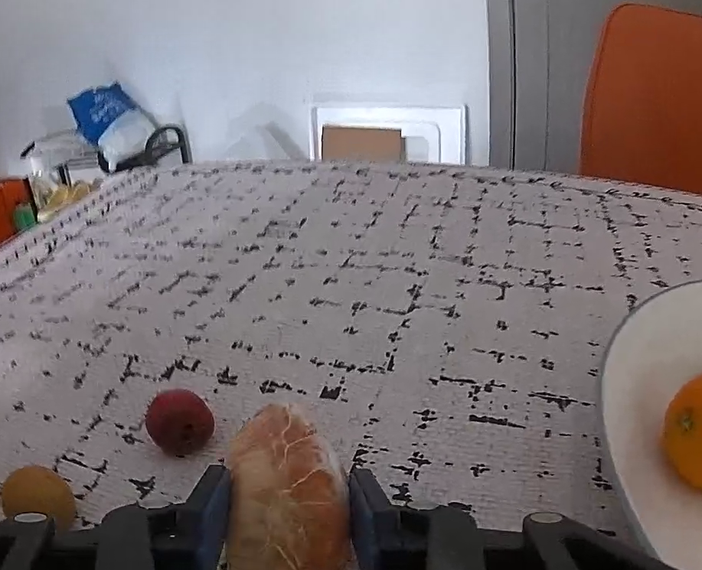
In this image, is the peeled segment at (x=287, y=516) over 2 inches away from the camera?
Yep.
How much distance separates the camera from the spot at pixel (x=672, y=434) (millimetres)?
160 millimetres.
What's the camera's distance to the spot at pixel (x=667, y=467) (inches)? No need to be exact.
6 inches.
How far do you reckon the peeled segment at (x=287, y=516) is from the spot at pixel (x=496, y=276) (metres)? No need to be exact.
0.21 metres.
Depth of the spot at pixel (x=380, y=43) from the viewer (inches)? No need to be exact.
63 inches.
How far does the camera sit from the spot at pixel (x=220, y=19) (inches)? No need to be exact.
66 inches.
